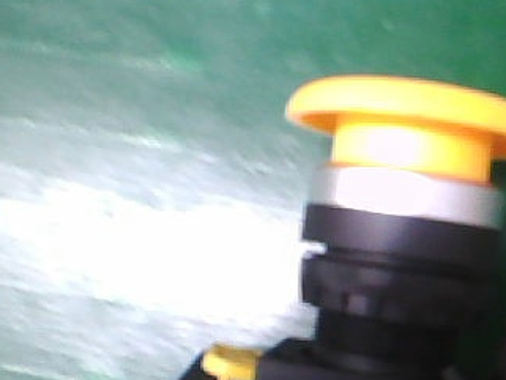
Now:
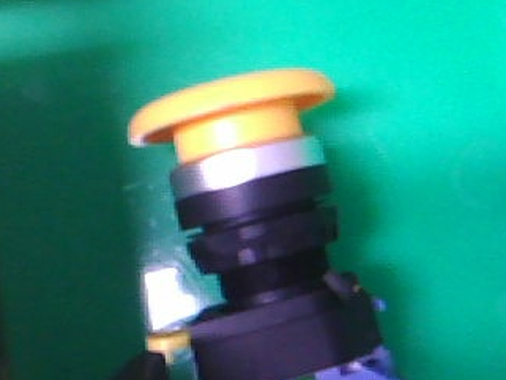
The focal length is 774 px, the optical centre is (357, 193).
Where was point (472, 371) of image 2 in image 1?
out of view
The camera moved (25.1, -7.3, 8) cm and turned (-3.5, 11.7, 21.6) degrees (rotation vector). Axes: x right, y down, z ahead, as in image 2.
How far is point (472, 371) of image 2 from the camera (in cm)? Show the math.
Same point in image 1: out of view, so can't triangulate
Depth by eye ≈ 16.6 cm
